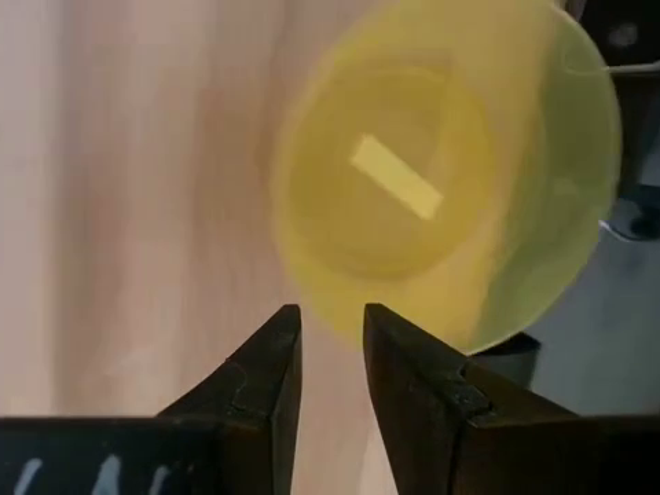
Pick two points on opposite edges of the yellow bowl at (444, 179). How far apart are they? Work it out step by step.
Actual size ≈ 12.6 cm
Edges: (274, 176), (616, 176)
Apparent size = 616 - 274 = 342 px
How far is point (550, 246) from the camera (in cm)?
17.4
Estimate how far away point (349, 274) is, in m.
0.186
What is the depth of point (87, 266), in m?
0.164
